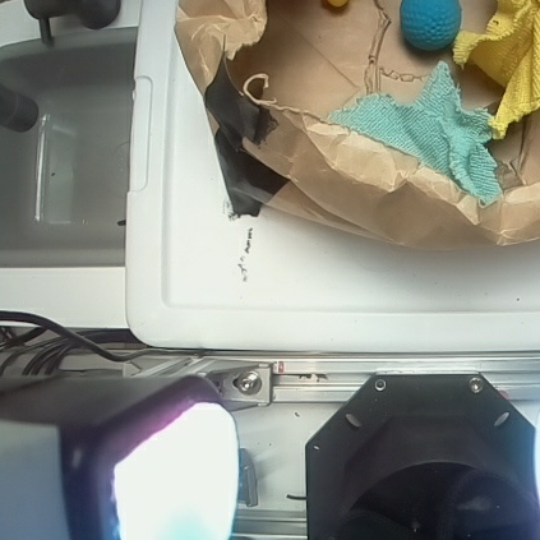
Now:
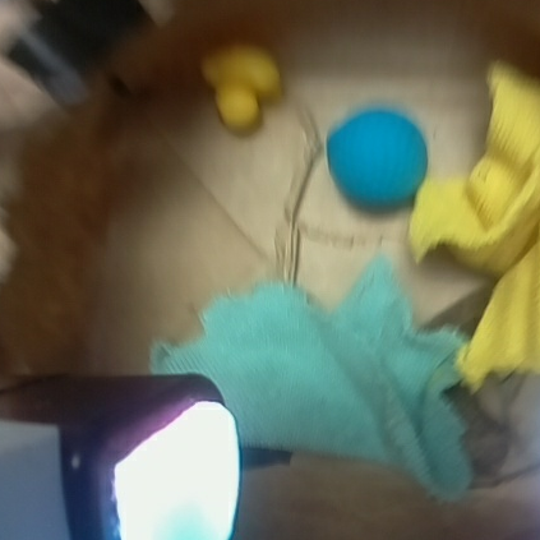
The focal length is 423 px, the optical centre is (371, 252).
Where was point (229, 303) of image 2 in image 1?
[341, 110]
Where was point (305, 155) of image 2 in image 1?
[380, 23]
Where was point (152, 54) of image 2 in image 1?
out of view
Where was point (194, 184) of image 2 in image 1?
[307, 45]
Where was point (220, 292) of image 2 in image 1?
[330, 112]
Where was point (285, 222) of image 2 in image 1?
[370, 65]
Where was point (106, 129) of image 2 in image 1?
hidden
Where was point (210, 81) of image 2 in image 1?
out of view
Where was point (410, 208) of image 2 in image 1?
[449, 53]
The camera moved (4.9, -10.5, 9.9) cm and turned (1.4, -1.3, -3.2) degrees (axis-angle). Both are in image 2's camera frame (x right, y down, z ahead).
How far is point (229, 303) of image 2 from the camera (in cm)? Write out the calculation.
Match in image 1: (341, 110)
Lens distortion: small
Without the rotation = (341, 110) rotated by (-1.4, 1.3, 3.2) degrees = (358, 120)
Parallax in y = 120 − 303 = -183 px
Pixels from centre = 120 − 252 = -132 px
Depth = (focal length × move down − pixels from centre × move ahead) / parallax = (423 × (-10.5) − (-132) × 9.9) / (-183) = (-4441.5 − (-1306.8)) / (-183) = -3134.7 / (-183) = 17.1 cm
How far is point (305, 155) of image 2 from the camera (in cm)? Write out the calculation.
Match in image 1: (380, 23)
Lens distortion: too large to triangulate
Depth by eye ≈ 18.4 cm
